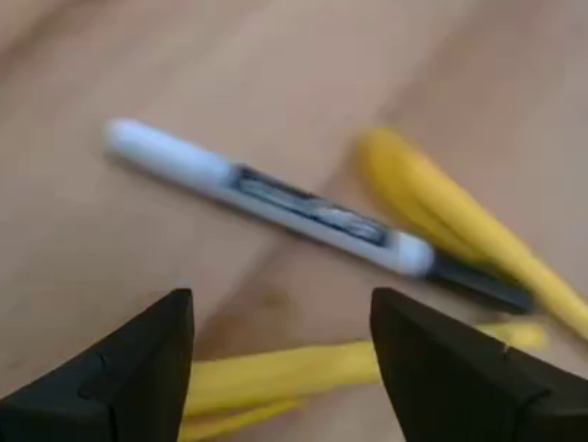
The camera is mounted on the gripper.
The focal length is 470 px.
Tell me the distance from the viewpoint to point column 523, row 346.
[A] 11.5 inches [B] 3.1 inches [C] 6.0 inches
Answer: [C] 6.0 inches
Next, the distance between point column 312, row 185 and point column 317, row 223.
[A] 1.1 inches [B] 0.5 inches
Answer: [B] 0.5 inches
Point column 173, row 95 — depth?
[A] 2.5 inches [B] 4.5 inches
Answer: [B] 4.5 inches
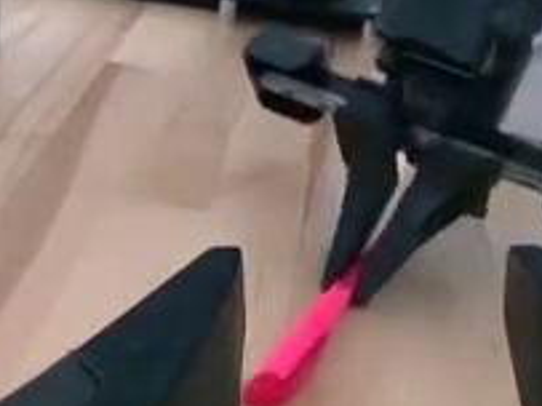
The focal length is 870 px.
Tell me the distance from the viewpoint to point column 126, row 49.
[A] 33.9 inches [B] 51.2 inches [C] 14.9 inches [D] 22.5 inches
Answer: [D] 22.5 inches
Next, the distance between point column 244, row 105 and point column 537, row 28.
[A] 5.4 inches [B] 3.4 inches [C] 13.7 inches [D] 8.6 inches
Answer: [D] 8.6 inches
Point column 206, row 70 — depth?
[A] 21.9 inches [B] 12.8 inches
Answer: [A] 21.9 inches
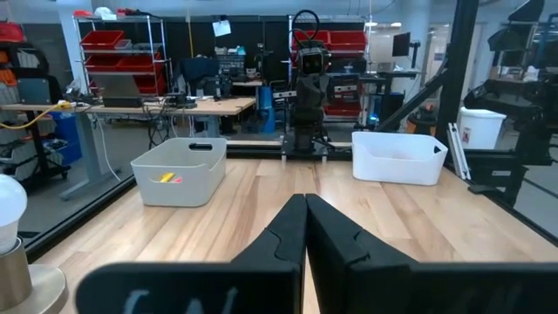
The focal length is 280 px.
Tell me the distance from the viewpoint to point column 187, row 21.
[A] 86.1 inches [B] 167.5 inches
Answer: [B] 167.5 inches
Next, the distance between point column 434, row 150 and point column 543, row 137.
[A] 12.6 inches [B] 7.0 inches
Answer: [A] 12.6 inches
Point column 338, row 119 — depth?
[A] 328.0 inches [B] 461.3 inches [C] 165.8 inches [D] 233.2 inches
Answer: [C] 165.8 inches
